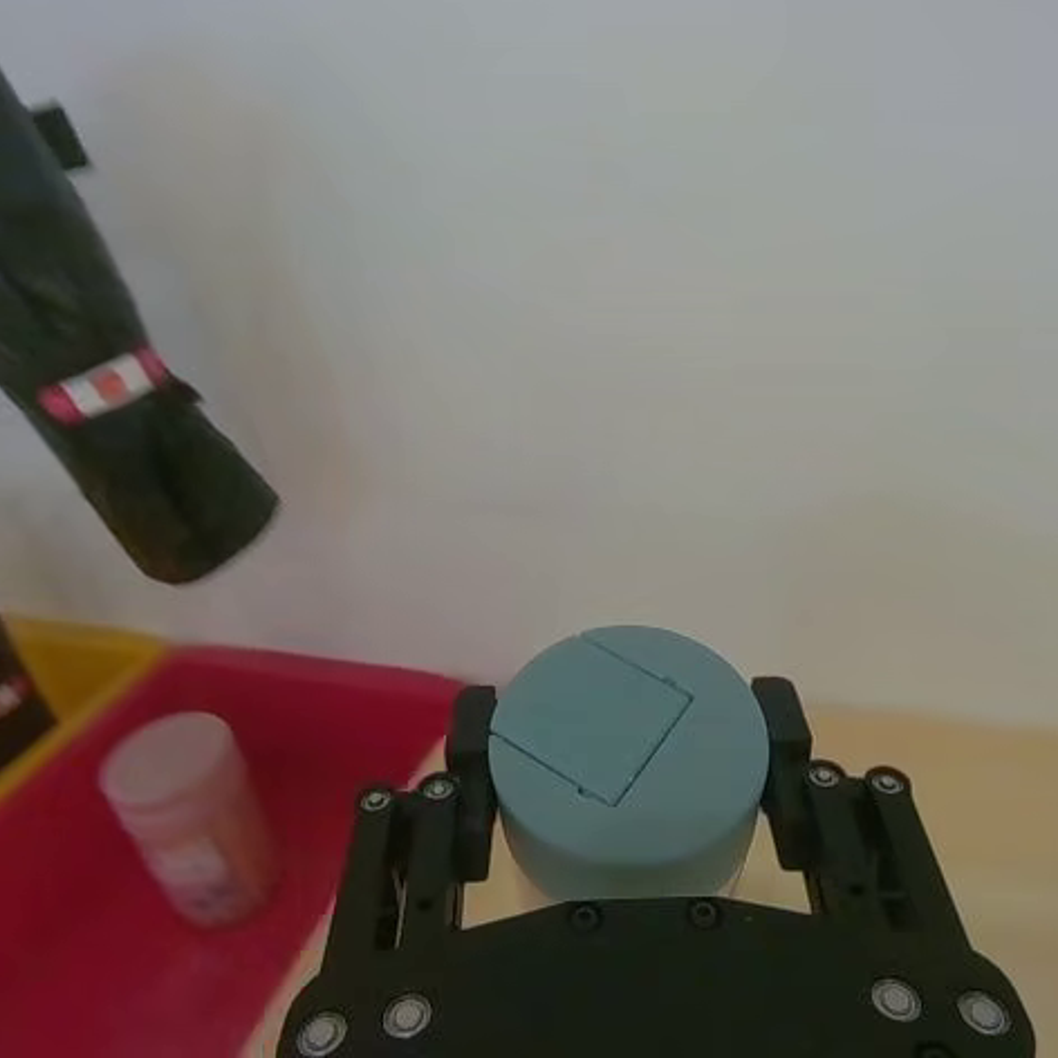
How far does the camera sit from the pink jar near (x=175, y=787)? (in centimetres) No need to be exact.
about 34cm

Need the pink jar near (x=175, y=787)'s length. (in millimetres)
about 89mm

